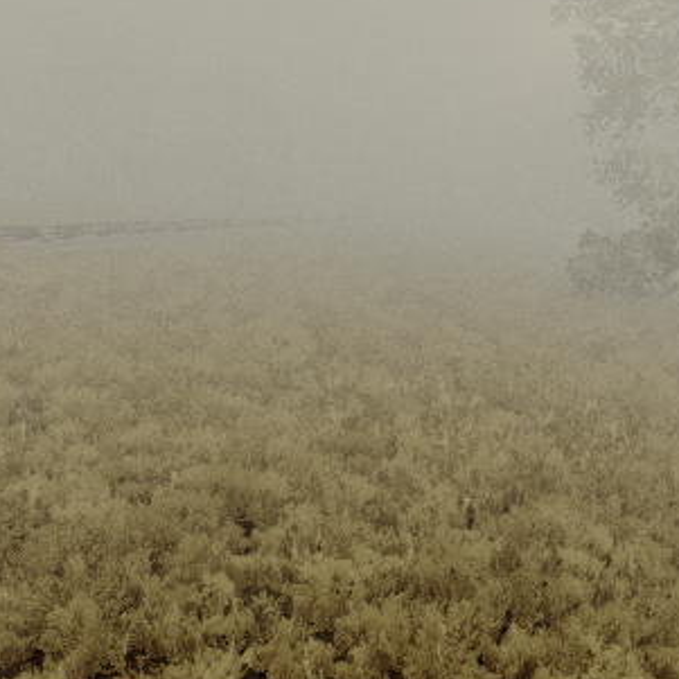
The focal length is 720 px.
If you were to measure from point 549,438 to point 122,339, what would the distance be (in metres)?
8.49

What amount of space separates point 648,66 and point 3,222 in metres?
26.4

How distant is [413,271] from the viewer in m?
29.1

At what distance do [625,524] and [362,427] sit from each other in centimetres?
434

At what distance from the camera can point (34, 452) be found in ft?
28.4

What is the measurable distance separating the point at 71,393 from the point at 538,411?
645 centimetres

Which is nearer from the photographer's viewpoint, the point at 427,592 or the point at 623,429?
the point at 427,592

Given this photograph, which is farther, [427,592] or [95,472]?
[95,472]

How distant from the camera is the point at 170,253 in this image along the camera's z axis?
26746mm

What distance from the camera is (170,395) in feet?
35.0

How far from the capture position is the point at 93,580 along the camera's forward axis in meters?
5.74

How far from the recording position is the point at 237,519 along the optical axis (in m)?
7.66

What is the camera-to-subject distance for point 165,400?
10.5m

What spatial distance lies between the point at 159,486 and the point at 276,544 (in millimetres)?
1871

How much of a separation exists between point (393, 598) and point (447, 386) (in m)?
5.56

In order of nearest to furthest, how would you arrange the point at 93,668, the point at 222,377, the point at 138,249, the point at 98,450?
the point at 93,668
the point at 98,450
the point at 222,377
the point at 138,249

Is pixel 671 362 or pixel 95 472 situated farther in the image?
pixel 671 362

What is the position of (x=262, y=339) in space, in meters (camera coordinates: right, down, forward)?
(-1.34, 0.08, 14.02)

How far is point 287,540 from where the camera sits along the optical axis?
7421mm

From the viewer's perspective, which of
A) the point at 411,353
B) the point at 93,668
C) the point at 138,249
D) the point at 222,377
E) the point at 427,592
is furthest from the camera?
the point at 138,249

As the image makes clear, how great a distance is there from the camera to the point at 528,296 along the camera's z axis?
81.3ft

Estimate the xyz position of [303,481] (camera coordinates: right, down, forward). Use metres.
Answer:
(-0.36, 1.56, 7.80)
